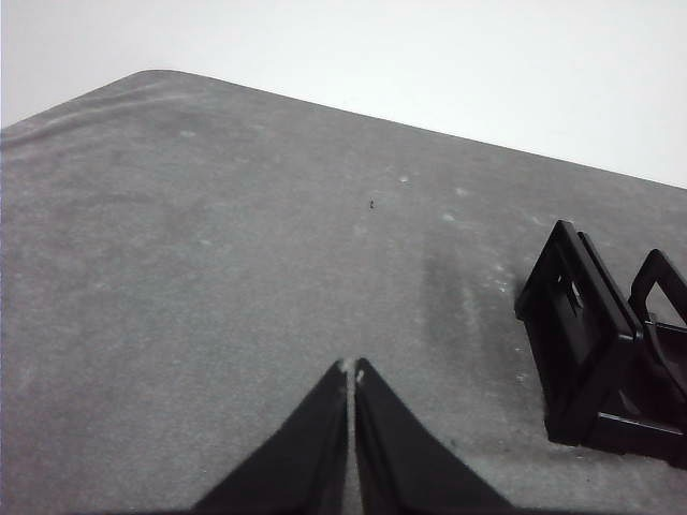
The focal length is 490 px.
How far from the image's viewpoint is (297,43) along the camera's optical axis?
0.664m

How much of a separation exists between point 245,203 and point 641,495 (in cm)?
34.2

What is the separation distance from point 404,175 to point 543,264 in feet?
0.802

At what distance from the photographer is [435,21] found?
0.627 m

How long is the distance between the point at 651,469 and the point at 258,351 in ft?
0.743

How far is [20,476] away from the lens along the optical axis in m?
0.200

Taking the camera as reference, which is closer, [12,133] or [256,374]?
[256,374]

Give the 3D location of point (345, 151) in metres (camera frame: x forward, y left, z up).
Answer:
(0.574, 0.008, 0.126)

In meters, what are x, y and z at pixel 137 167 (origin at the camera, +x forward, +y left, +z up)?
(0.441, 0.193, 0.081)

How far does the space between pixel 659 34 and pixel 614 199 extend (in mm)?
206

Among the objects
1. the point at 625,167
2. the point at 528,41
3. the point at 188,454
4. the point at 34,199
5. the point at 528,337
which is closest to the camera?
the point at 188,454

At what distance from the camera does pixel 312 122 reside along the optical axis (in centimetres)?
63.9

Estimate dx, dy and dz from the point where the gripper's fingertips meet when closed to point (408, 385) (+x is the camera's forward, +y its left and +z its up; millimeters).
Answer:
(160, -32, -45)

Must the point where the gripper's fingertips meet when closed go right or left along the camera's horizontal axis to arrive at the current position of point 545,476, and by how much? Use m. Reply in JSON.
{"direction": "right", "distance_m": 0.098}

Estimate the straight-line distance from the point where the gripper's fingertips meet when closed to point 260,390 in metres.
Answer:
0.152

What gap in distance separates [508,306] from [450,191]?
198 mm

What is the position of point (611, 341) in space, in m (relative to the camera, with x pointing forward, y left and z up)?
(0.234, -0.124, -0.040)

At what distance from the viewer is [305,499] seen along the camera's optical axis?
2.76 inches

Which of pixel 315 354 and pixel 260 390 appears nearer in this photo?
pixel 260 390

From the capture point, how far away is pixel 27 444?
8.34 inches

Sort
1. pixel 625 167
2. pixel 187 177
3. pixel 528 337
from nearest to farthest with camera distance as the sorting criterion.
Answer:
pixel 528 337, pixel 187 177, pixel 625 167

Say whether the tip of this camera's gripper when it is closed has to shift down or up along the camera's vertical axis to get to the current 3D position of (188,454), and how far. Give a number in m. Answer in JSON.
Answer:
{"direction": "down", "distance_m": 0.060}

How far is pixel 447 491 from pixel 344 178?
17.84 inches

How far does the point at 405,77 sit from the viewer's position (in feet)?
2.189

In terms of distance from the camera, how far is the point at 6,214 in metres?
0.347

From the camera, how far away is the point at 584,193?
0.611 meters

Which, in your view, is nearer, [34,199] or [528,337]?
[528,337]
